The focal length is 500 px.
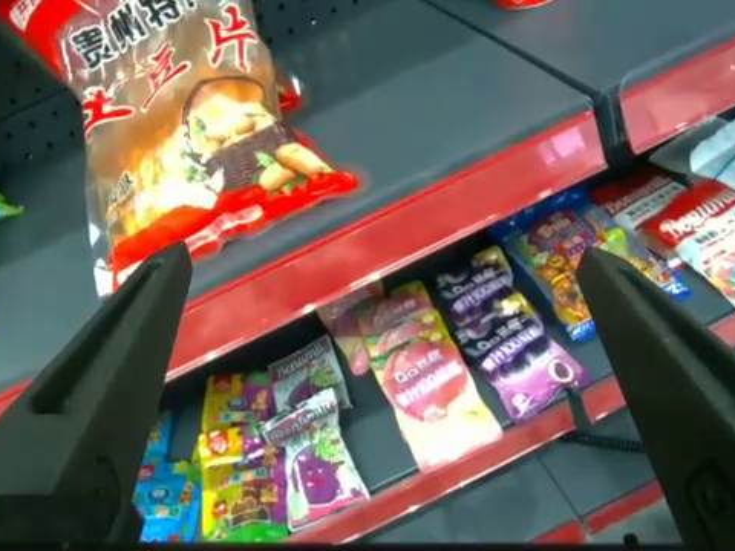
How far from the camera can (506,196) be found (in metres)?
0.332

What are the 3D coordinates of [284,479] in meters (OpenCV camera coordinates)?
(-0.112, 0.274, 0.666)

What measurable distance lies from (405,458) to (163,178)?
47.1cm

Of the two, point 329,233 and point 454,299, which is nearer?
point 329,233

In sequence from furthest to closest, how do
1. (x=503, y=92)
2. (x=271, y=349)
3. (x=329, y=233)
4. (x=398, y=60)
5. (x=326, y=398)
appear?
(x=271, y=349), (x=326, y=398), (x=398, y=60), (x=503, y=92), (x=329, y=233)

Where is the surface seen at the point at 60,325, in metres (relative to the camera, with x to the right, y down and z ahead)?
(-0.208, 0.034, 0.333)

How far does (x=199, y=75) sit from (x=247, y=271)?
132 millimetres

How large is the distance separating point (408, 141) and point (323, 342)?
0.472 m

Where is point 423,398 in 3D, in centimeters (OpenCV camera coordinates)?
(7.2, 16.1, 65.8)

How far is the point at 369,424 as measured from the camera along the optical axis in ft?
2.235

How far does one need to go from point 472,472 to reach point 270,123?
19.92 inches

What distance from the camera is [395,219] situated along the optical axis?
31.8 cm

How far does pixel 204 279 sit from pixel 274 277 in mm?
47

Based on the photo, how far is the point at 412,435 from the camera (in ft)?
2.119

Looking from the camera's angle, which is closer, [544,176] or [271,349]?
[544,176]

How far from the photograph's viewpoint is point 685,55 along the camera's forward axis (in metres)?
0.335

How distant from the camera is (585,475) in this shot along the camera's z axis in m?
0.938

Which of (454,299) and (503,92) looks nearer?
(503,92)

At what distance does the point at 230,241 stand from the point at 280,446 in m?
0.414

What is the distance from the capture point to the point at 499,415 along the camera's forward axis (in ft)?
2.101

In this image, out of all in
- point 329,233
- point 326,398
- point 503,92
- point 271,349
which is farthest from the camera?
point 271,349

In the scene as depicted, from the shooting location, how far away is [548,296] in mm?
698

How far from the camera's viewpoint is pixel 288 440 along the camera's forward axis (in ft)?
2.167
